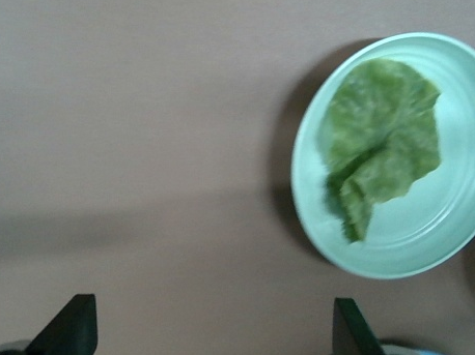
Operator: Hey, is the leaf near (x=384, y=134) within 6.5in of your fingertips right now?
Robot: No
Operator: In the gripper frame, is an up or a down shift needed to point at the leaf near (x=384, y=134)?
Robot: Up
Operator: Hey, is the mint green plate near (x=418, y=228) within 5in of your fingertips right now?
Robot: No
